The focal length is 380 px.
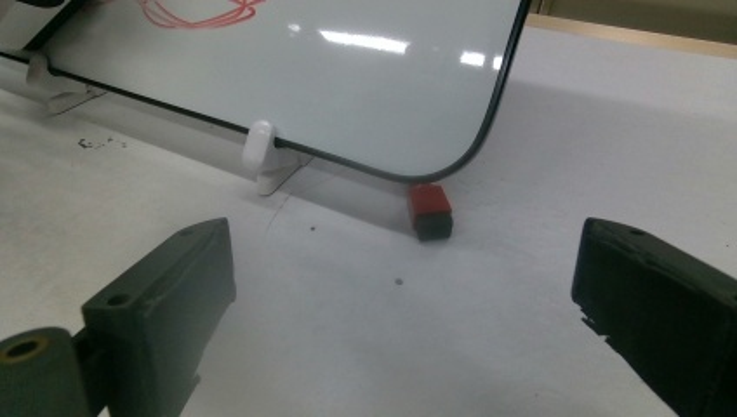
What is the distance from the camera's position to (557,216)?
0.574ft

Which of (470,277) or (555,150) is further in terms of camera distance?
(555,150)

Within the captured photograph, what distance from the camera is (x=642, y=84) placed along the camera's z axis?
257 millimetres

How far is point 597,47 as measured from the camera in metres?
0.296

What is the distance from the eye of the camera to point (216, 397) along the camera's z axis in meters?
0.122

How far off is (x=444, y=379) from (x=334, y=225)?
0.261 feet

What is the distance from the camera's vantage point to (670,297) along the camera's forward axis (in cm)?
6.7

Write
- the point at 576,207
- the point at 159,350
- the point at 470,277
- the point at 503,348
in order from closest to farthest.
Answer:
the point at 159,350, the point at 503,348, the point at 470,277, the point at 576,207

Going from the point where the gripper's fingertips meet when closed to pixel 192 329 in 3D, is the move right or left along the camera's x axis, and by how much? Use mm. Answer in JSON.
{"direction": "left", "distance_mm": 42}

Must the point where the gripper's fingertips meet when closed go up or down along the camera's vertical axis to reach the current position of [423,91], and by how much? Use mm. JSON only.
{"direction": "up", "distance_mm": 54}

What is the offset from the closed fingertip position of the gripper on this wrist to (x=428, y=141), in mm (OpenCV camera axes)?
(16, -33, 41)

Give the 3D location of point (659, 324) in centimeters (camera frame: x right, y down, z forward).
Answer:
(5.4, 2.2, 7.0)

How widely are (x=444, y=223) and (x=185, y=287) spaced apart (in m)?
0.114

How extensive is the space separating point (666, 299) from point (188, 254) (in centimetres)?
8.9

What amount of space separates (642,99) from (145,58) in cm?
30.0

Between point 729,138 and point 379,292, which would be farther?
point 729,138

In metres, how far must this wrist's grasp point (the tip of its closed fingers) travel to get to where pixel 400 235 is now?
0.056

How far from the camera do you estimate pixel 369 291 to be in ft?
0.489

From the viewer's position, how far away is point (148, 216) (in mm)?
177

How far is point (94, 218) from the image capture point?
0.579ft

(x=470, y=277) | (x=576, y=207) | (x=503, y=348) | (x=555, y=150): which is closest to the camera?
(x=503, y=348)

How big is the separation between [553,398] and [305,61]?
161mm

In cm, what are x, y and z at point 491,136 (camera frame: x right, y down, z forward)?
(7.1, -4.1, 21.8)

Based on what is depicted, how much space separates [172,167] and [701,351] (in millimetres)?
216

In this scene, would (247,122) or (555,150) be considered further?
(555,150)

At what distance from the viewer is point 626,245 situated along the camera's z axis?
7.6 centimetres

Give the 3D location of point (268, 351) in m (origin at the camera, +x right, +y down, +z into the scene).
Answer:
(-0.035, 0.050, 0.132)
